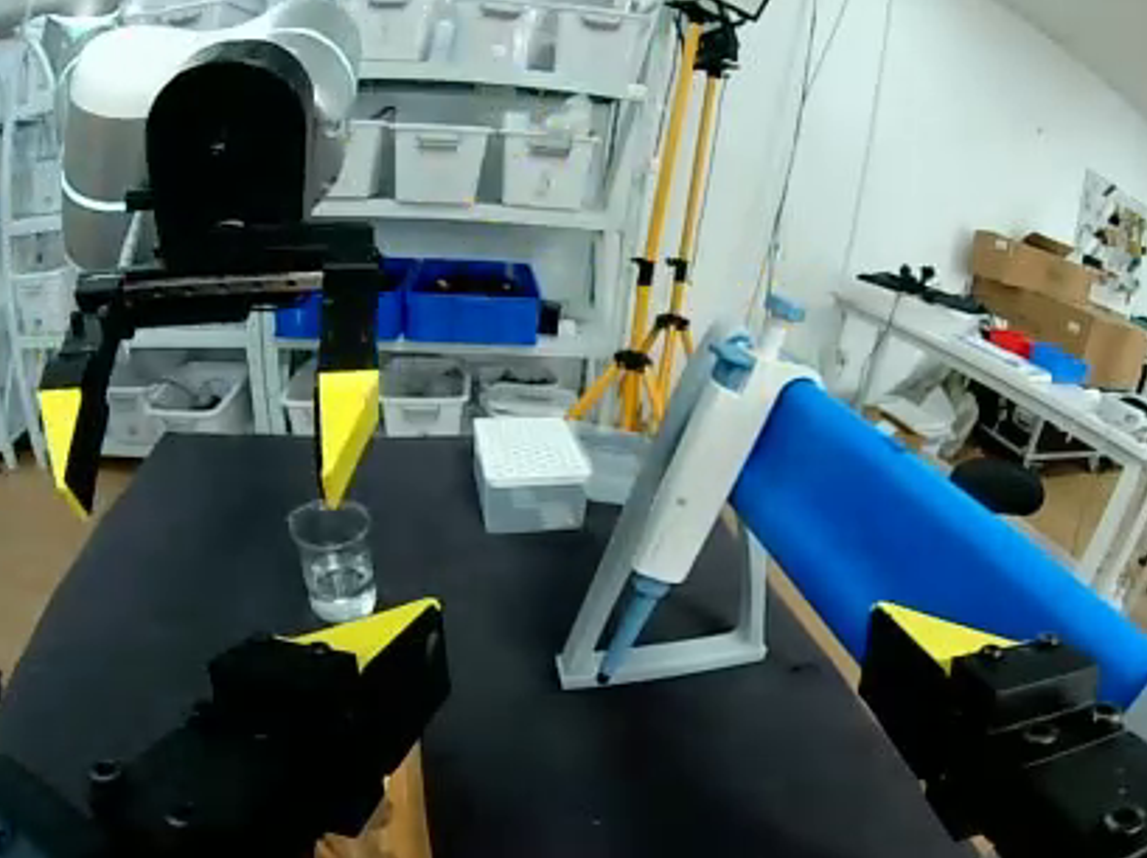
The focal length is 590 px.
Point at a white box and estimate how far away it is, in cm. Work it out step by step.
Pixel: (531, 469)
Edge pixels: (478, 476), (587, 476)
Apparent size = 587 - 478 = 109 px
Real size: about 10.5 cm
Depth = focal length * real size / apparent size = 590 * 10.5 / 109 = 56.8 cm
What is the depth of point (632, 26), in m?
1.535
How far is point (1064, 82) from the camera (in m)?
2.727
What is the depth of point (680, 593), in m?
0.513
